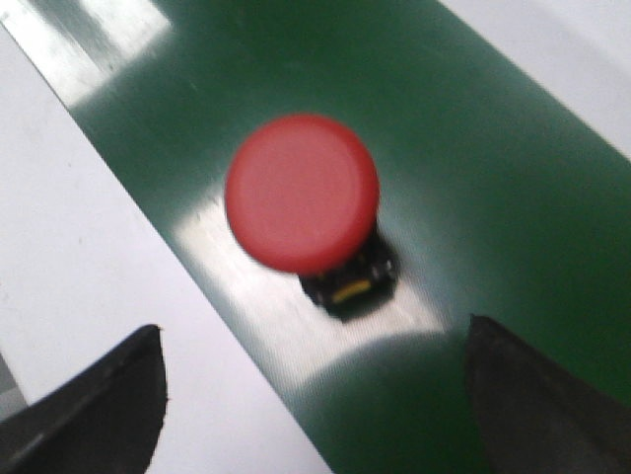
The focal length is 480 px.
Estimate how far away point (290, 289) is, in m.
0.19
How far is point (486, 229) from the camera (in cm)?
17.7
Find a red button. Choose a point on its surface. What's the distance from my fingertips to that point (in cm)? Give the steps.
Where the fingertips would meet: pixel (324, 359), depth ~ 11.7 cm
Red button: pixel (303, 182), depth ~ 11.1 cm
Forward = object depth - fingertip depth = 11.1 - 11.7 = -0.6 cm
Right of the fingertips ~ -0.5 cm
Down from the fingertips ~ -4.2 cm
Distance = sqrt(forward**2 + right**2 + down**2) = sqrt((-0.6)**2 + (-0.5)**2 + (-4.2)**2) = 4.3 cm
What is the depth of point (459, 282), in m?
0.18
